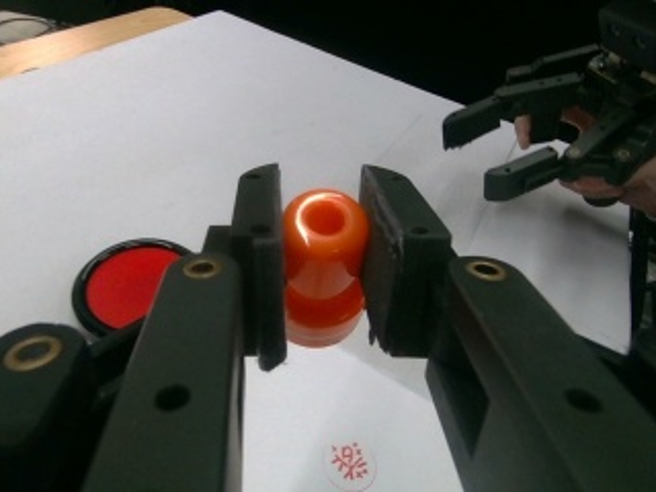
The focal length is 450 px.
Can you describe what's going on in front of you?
My two dark gripper fingers are holding a shiny orange object above a white surface. A round red pad with a black rim lies to the left, and a small red mark is printed on the white surface near the bottom. Another dark gripper is at the upper right with a person's hand near it.
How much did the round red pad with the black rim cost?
I can't tell its price from the photo.
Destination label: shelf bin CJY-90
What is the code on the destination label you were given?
CJY-90
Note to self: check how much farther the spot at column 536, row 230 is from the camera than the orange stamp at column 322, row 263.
25.6 cm
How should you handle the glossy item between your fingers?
Grip it firmly and keep it upright.
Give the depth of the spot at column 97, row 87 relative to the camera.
36.6 cm
